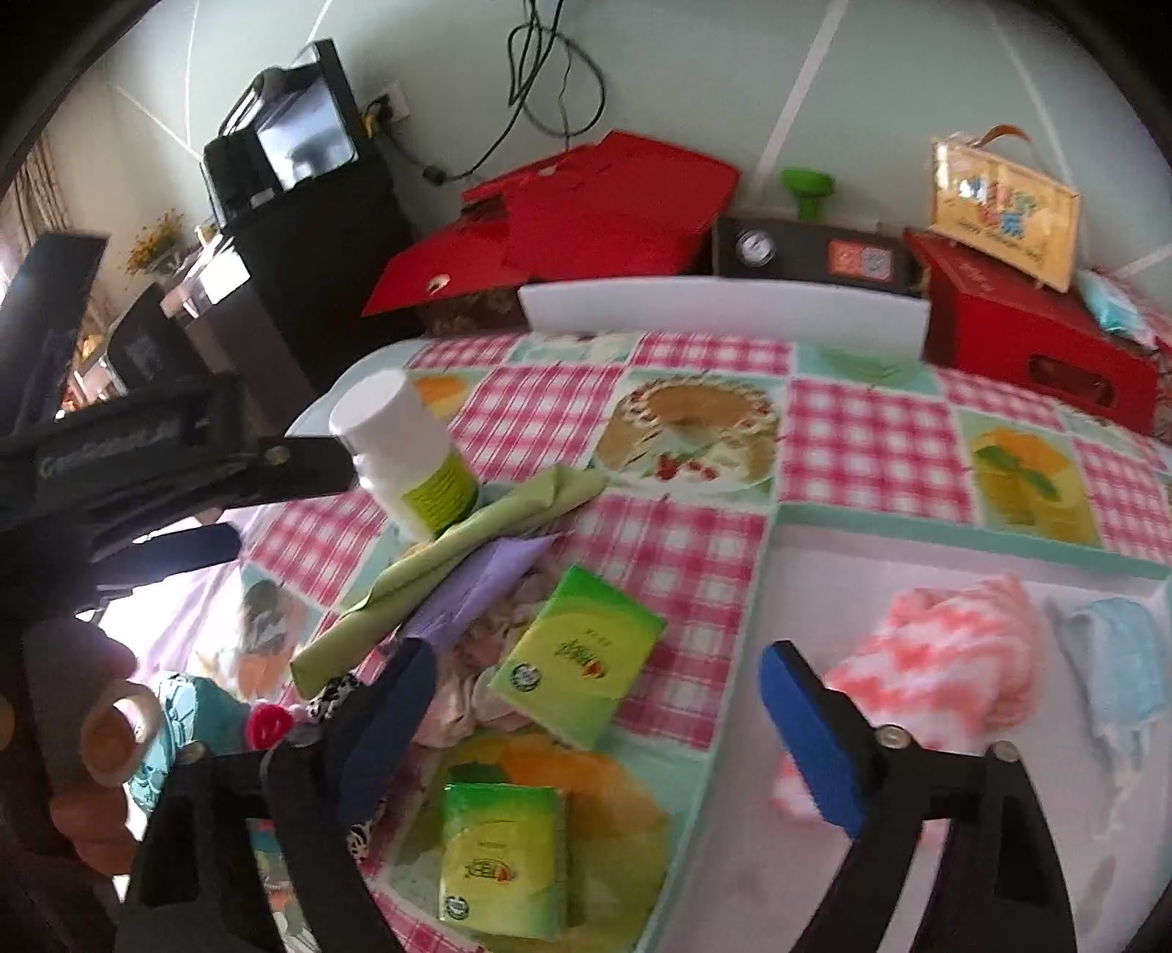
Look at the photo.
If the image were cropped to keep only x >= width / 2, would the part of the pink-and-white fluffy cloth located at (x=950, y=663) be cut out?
no
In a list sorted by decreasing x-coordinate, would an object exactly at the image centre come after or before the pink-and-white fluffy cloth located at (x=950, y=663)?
after
